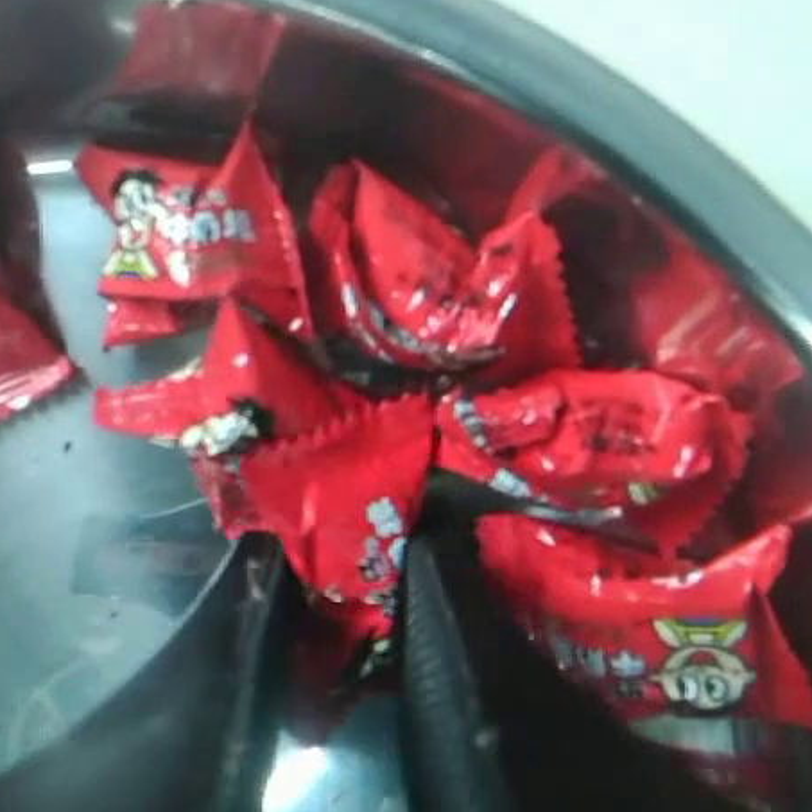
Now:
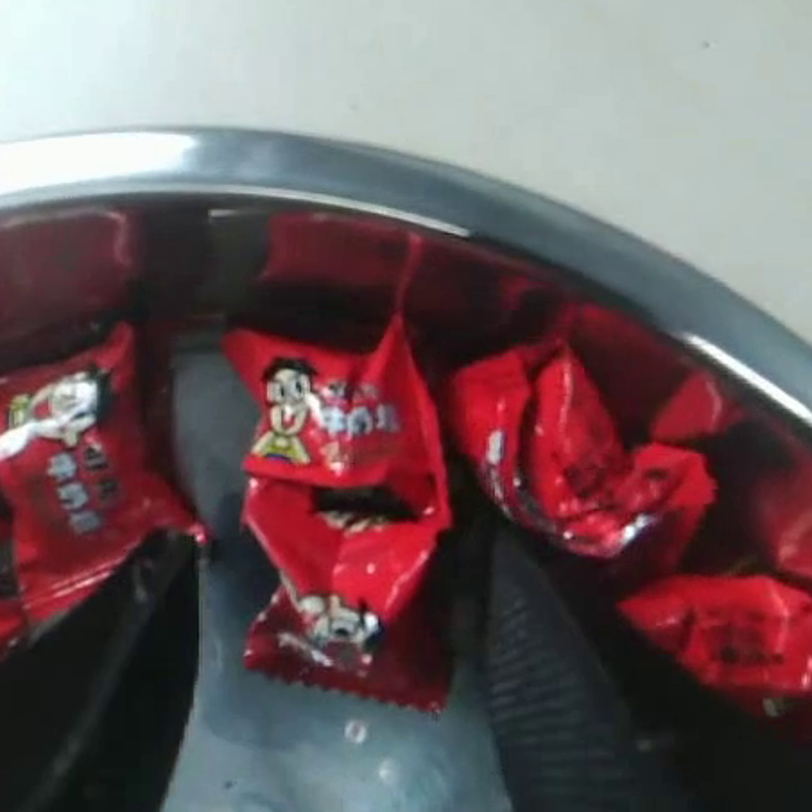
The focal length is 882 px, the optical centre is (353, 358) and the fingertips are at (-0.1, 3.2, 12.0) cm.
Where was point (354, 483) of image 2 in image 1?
[203, 292]
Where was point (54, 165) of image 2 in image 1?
out of view
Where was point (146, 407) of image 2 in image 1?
[3, 240]
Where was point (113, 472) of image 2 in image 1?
out of view
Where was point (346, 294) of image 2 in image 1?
[198, 100]
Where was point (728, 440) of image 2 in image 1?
[589, 217]
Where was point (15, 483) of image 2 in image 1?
out of view
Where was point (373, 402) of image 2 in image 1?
[220, 207]
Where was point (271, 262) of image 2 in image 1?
[119, 64]
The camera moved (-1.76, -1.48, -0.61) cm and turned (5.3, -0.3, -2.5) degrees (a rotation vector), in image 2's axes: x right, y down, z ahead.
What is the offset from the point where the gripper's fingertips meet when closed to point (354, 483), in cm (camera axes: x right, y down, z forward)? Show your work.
In image 1: (203, 292)
Lens distortion: small
With the camera's turn undone = (203, 292) rotated by (-5.3, 0.3, 2.5) degrees = (209, 367)
Disparity in x = 209 - 354 = -145 px
Pixels from centre = 209 - 353 = -144 px
Depth = (focal length * move right - pixels from centre * move ahead) / disparity = (882 * (-1.76) - (-144) * (-0.61)) / (-145) = (-1552.32 - 87.84) / (-145) = -1640.16 / (-145) = 11.3 cm
Right of the camera = (x - centre x) * depth / focal length = (354 - 353) * 11.3 / 882 = 0.0 cm
Down from the camera = (y - centre y) * depth / focal length = (483 - 358) * 11.3 / 882 = 1.6 cm
Offset = (right, down, depth) - fingertips = (0.0, 1.6, 11.3) - (-0.1, 3.2, 12.0) = (0.1, -1.6, -0.7) cm
Between the fingers? maybe
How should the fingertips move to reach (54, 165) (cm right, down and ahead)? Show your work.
In image 1: out of view, so can't triangulate
Estimated depth ~ 10.5 cm
Right of the camera = (x - centre x) * depth / focal length = (54 - 353) * 10.5 / 882 = -3.6 cm
Down from the camera = (y - centre y) * depth / focal length = (165 - 358) * 10.5 / 882 = -2.3 cm
Offset = (right, down, depth) - fingertips = (-3.6, -2.3, 10.5) - (-0.1, 3.2, 12.0) = (-3.5, -5.5, -1.5) cm
Between the fingers? no
